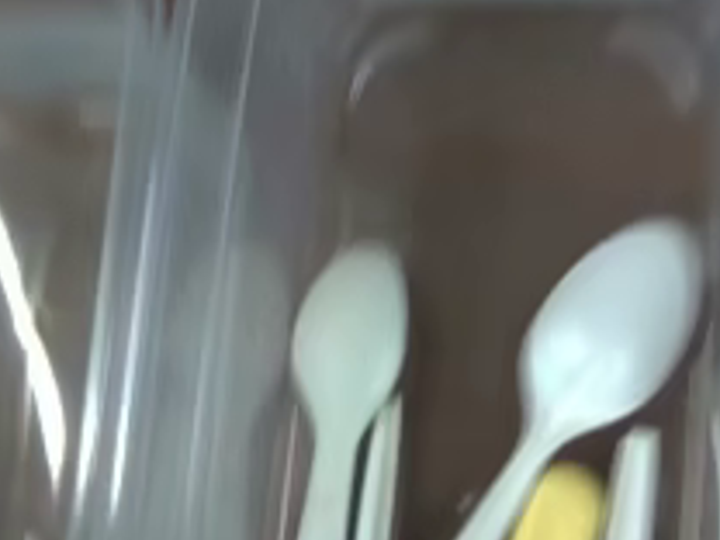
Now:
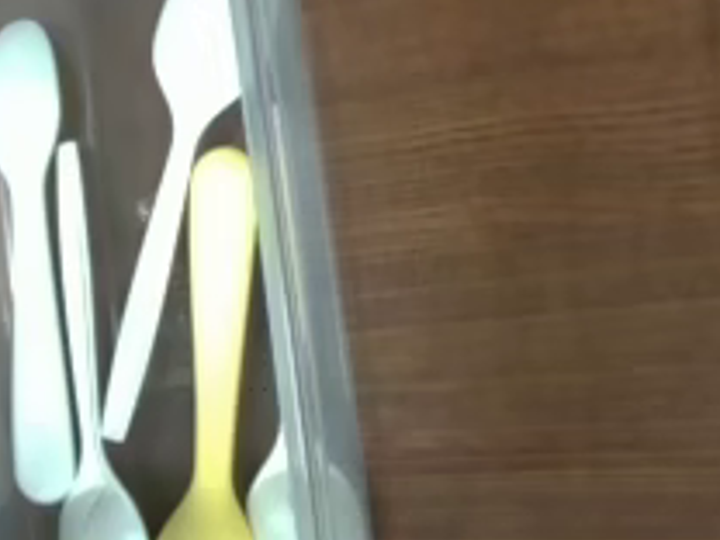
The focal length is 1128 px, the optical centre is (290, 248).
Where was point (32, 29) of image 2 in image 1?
[386, 261]
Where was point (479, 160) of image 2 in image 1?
out of view
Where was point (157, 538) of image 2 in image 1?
out of view
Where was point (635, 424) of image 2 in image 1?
out of view
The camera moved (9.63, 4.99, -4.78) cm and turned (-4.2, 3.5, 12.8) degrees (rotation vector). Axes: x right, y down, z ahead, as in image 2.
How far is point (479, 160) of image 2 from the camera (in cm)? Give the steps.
Same point in image 1: out of view, so can't triangulate
Depth by eye ≈ 34.4 cm
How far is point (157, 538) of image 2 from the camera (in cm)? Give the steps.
Same point in image 1: out of view, so can't triangulate
Depth by eye ≈ 35.5 cm
